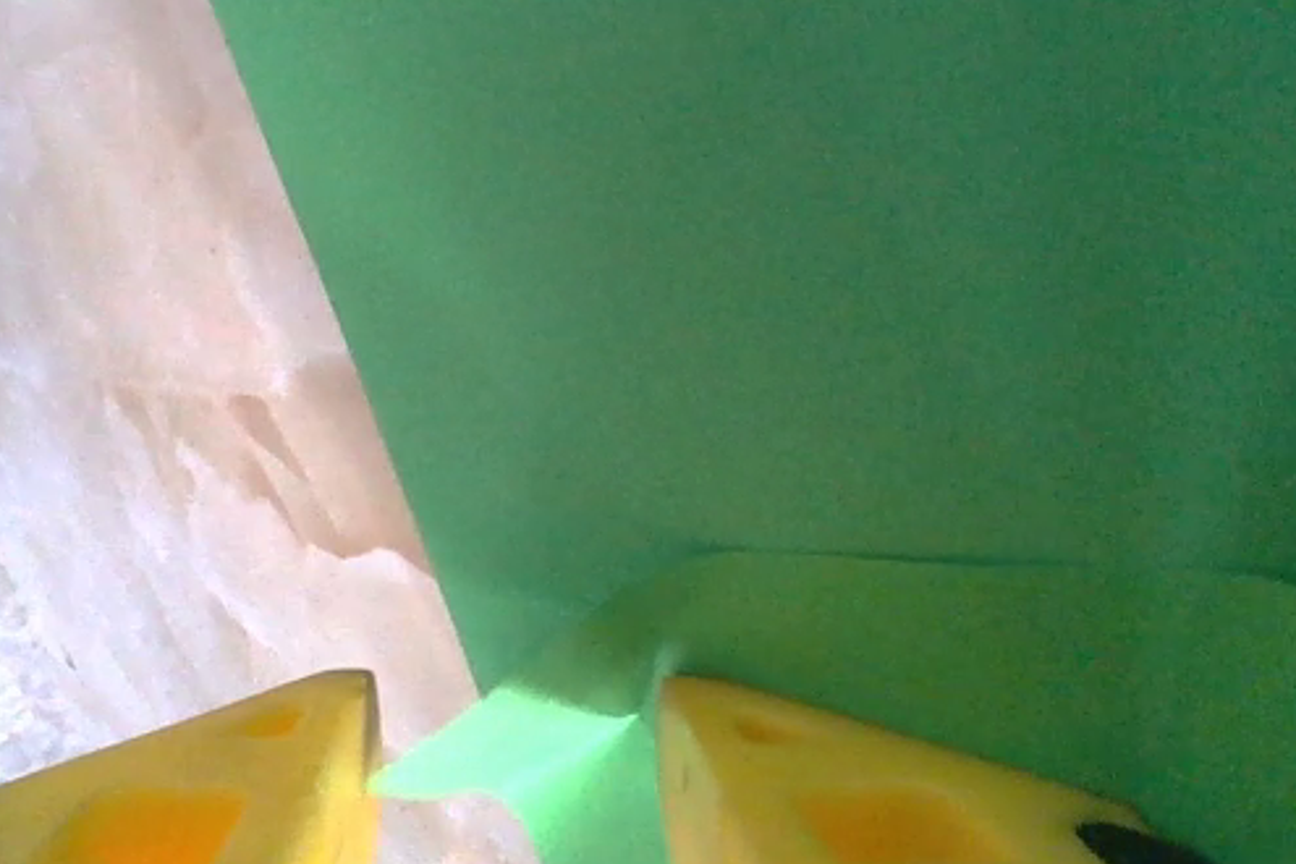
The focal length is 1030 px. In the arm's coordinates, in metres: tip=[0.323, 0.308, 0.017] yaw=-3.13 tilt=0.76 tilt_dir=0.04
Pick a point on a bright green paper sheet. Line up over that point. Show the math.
Bright green paper sheet: at (810, 111)
Going straight down, the gripper lands at: (536, 722)
Offset right in the picture ≈ 0.016 m
Offset up in the picture ≈ 0.057 m
Picture right, in the arm's axes = (cos(yaw), sin(yaw)) = (cos(-3.13), sin(-3.13)) = (-1.000, -0.012)
Picture up, in the arm's axes = (-sin(yaw), cos(yaw)) = (0.012, -1.000)
Move = offset right * picture right + offset up * picture up = 0.016 * (-1.000, -0.012) + 0.057 * (0.012, -1.000) = (-0.015, -0.057) m
New position = tip + move = (0.323, 0.308) + (-0.015, -0.057) = (0.308, 0.251) m
Distance to move = sqrt((-0.015)^2 + (-0.057)^2) = 0.059 m
Lined up to begin with (within 0.02 m)? 0.059 >= 0.02, so no
